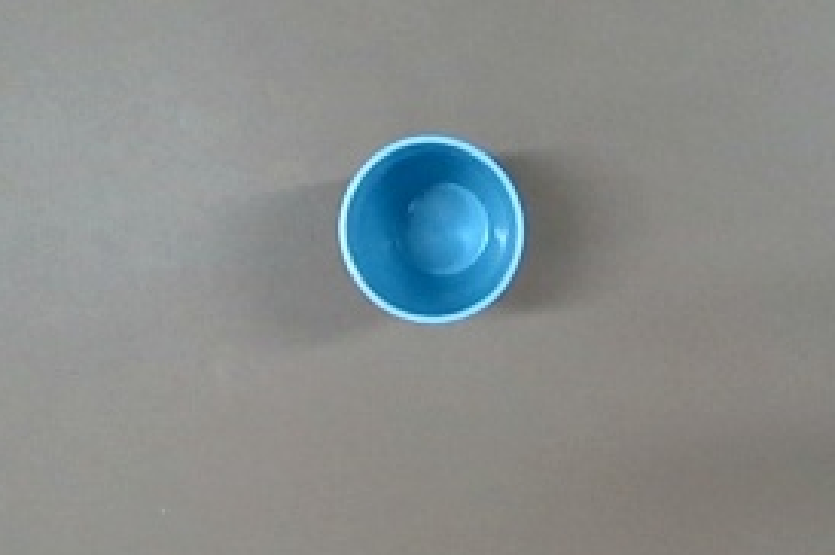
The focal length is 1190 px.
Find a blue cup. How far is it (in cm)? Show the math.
Pixel: (431, 211)
Endpoints: (339, 230), (522, 230)
Apparent size = 522 - 339 = 183 px
Actual size ≈ 8.3 cm
Depth = focal length * actual size / apparent size = 1190 * 8.3 / 183 = 54.0 cm
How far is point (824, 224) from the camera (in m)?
0.60
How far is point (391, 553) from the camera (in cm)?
62.0
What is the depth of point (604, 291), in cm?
60.1
